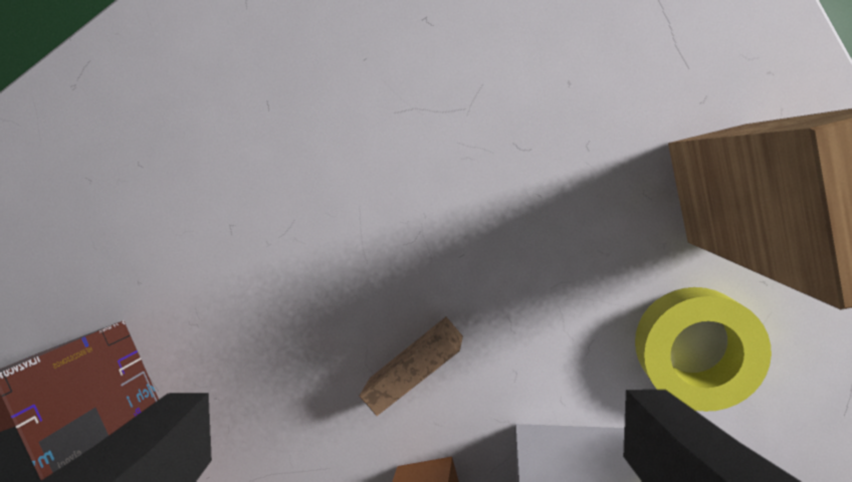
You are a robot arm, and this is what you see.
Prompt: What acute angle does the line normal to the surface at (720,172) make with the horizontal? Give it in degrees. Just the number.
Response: 0

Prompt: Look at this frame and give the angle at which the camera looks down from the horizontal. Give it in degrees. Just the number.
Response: 79

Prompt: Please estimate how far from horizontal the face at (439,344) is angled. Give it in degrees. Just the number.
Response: 0

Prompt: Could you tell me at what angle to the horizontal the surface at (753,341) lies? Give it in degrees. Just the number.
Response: 0

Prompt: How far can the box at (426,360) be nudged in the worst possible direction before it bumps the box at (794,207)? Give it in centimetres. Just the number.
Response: 11.9

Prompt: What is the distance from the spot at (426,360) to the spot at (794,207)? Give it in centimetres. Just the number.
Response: 16.5

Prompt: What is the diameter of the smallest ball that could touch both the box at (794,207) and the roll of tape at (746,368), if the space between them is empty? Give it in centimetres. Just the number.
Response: 2.2

